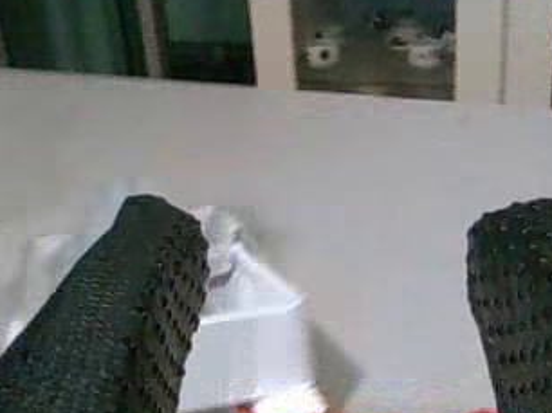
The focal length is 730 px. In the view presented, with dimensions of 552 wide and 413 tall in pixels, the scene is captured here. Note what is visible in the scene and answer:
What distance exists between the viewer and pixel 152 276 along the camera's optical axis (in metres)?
0.081

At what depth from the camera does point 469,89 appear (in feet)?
3.294

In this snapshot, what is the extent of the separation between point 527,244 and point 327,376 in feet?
0.699

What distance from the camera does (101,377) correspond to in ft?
0.217

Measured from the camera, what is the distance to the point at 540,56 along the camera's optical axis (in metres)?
0.950

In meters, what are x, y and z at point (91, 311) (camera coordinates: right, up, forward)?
(-0.018, -0.010, 0.073)

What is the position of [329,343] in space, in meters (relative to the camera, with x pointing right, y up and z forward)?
(0.023, -0.058, 0.312)

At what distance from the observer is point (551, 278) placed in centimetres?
8.0

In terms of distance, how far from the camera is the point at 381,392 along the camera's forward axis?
0.281 metres

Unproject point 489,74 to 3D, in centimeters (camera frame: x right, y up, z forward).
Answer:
(29.3, 18.1, 98.5)

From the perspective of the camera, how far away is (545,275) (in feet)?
0.266

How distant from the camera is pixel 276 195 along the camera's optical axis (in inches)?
17.98

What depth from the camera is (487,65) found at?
98.1 cm

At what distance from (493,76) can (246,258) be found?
29.01 inches
